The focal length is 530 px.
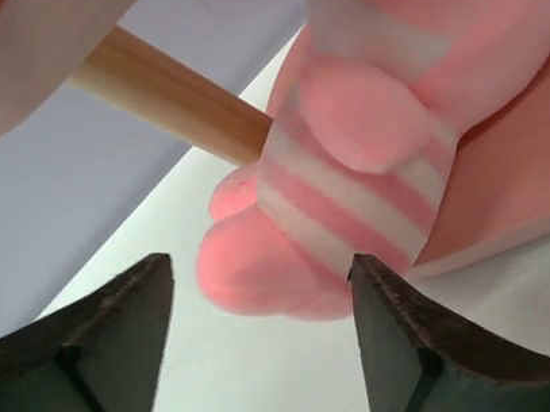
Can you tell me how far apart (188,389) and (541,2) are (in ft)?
0.89

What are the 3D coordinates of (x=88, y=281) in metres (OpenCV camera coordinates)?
(-0.160, 0.065, 0.456)

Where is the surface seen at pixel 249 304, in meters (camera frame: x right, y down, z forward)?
(-0.008, 0.032, 0.174)

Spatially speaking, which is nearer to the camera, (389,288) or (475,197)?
(389,288)

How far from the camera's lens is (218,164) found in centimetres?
37.1

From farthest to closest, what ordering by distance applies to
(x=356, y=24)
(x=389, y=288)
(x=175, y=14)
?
(x=175, y=14), (x=356, y=24), (x=389, y=288)

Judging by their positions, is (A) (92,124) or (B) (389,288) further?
(A) (92,124)

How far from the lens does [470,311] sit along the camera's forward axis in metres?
0.21

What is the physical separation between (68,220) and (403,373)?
405 millimetres

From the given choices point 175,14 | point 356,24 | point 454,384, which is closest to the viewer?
point 454,384

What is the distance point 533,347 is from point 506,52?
0.343 feet

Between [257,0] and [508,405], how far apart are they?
341mm

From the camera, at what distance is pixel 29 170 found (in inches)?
15.49

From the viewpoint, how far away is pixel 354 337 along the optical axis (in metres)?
0.24

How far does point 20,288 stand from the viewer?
1.599 ft

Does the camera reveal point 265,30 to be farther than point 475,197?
Yes

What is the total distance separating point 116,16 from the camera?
9.0cm

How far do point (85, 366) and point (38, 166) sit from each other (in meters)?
0.35

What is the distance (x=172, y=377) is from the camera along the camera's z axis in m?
0.33

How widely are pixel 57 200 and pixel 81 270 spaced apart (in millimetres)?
78

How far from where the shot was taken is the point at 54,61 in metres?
0.10

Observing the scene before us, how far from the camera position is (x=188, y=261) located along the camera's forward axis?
35.9 centimetres

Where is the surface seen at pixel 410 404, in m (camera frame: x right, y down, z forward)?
(0.021, 0.031, 0.082)
